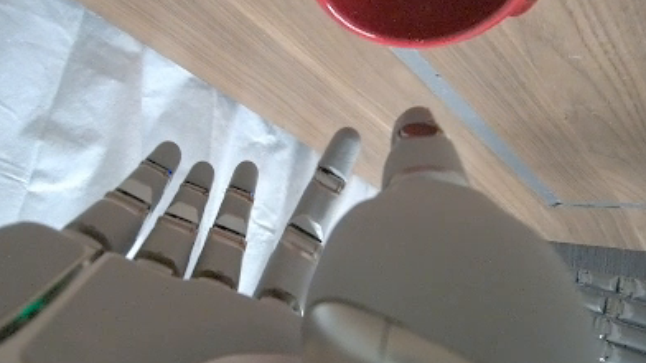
**Question:** Compute the depth of point (267, 230) in camera coordinates.
**Answer:** 0.599 m

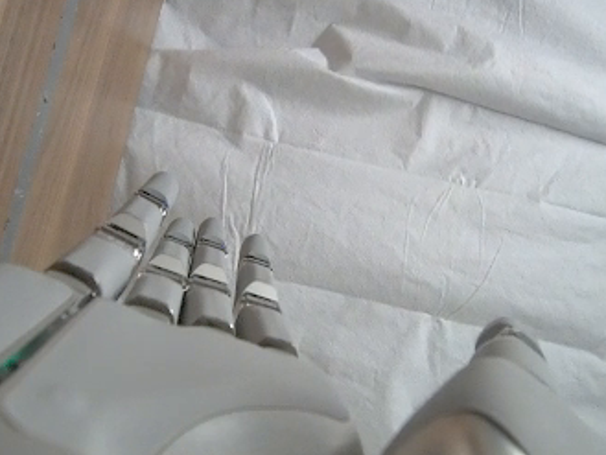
**Question:** Compute the depth of point (540, 0) in camera coordinates.
**Answer:** 0.693 m

